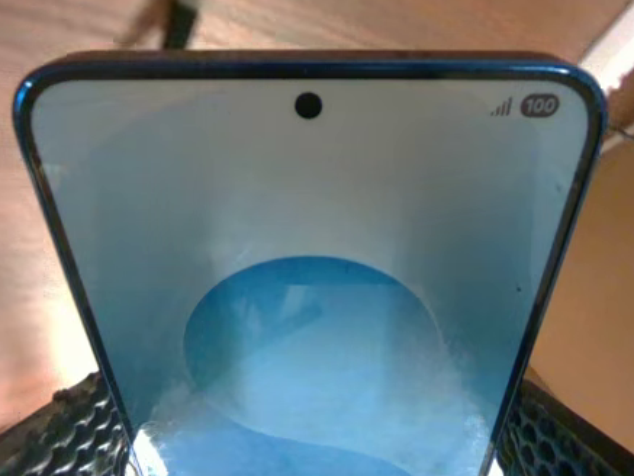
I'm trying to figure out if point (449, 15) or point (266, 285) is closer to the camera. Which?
Point (266, 285)
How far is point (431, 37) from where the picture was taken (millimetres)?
274 mm
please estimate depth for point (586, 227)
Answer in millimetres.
805 mm
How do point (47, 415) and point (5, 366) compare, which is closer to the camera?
Point (47, 415)
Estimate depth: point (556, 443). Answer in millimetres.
72 mm
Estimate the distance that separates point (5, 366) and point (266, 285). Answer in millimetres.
285 mm
